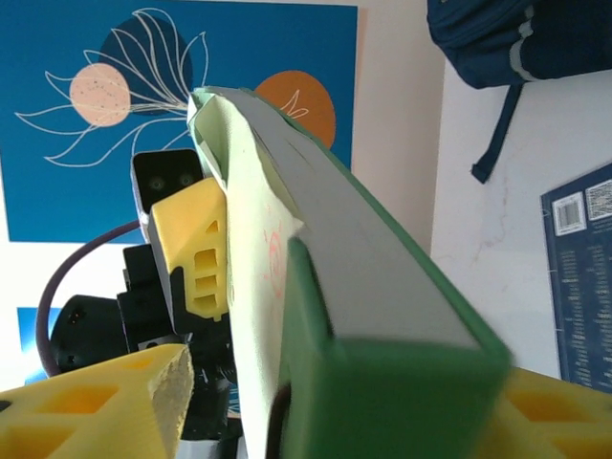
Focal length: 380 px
Input: How far ahead of the fingertips is the barcode at (600, 193), measured along the gripper's pointing direction? In m, please.
Output: Looking down the gripper's axis, the fingertips are behind the barcode at (600, 193) by 0.185m.
Input: Measure the sideways offset of the barcode at (600, 193) from the jaws. In m, please.
Output: The left/right displacement of the barcode at (600, 193) relative to the tool tip is 0.210m right.
Input: how much further does the gripper need to advance to be level with the dark strap at (483, 167)
In m, please.
Output: The fingertips would draw even with the dark strap at (483, 167) after a forward move of 0.365m.
Input: Sideways distance, fingertips to the dark strap at (483, 167)? In m, please.
Output: The sideways correction needed to align the end effector with the dark strap at (483, 167) is 0.209m right.
